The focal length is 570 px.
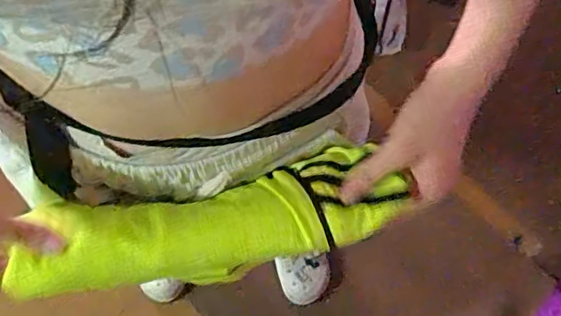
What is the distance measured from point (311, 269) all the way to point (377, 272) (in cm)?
22.2

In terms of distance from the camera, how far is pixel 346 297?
144.5 cm

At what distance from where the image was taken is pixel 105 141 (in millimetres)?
409

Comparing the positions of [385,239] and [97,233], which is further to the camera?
[385,239]

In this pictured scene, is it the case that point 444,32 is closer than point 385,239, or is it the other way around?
point 444,32

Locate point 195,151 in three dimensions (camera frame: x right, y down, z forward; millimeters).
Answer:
(-61, -4, 414)

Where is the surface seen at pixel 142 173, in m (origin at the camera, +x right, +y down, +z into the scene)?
(-0.102, 0.011, 0.425)

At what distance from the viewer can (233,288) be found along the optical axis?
144.9cm

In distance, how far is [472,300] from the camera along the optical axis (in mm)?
1379

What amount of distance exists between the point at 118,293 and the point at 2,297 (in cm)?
28.5

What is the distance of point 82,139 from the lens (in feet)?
1.36

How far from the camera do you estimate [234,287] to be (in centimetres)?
144.9

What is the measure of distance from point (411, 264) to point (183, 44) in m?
1.27

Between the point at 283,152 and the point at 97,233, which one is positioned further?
the point at 283,152

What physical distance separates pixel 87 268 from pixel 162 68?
0.16 meters

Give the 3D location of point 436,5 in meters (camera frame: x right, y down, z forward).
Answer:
(0.111, -0.109, 0.409)

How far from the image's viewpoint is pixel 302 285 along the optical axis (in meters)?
1.34

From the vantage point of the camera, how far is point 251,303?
1.44m

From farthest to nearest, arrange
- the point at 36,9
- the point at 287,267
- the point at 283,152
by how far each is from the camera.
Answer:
the point at 287,267 → the point at 283,152 → the point at 36,9

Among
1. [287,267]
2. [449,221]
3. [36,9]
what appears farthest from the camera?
[449,221]

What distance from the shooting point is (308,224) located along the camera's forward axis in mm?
393

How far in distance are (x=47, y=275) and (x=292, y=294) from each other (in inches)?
39.82

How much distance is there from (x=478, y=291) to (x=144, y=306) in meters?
0.83
